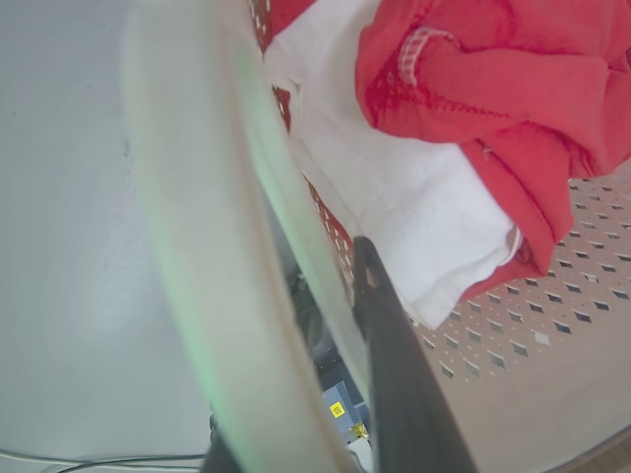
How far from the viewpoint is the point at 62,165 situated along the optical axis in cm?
38.2

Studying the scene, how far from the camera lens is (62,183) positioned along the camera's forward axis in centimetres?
39.0

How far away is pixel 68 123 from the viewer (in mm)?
368

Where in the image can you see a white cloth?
[402, 196]

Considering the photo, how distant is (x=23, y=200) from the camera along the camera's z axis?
0.393 metres

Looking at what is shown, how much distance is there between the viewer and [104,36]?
341mm

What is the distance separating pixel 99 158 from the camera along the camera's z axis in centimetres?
38.5
